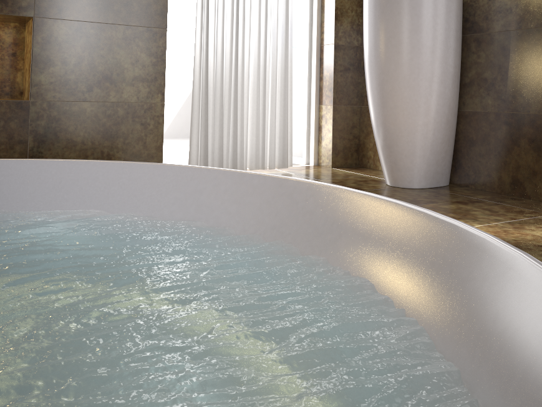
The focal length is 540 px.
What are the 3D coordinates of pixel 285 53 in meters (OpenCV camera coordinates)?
(0.08, -0.78, 2.76)

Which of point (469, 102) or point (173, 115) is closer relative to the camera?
point (469, 102)

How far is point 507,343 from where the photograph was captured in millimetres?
631

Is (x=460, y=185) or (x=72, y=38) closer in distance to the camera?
(x=72, y=38)

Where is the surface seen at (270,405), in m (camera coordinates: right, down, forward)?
(0.00, 0.20, 0.62)

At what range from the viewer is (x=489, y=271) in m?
0.74

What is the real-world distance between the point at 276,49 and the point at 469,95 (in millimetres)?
990

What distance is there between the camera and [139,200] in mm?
1447

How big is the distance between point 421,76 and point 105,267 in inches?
66.7

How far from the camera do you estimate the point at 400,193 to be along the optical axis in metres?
2.34

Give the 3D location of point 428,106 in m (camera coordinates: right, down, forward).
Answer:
(0.69, -0.41, 2.31)

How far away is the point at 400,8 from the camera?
222 centimetres

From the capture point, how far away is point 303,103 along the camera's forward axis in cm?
324

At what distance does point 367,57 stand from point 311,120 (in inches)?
32.5

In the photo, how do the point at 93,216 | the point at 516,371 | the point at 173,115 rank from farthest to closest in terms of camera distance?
the point at 173,115 → the point at 93,216 → the point at 516,371

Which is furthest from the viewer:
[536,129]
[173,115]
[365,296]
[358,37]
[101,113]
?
[173,115]

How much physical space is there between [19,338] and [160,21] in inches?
78.6

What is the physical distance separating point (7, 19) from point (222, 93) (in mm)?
1023

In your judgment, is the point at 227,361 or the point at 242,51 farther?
the point at 242,51

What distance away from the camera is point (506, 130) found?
2319mm

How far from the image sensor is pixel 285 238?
1211 millimetres

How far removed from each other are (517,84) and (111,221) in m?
1.78

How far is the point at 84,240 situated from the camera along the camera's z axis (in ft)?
3.89
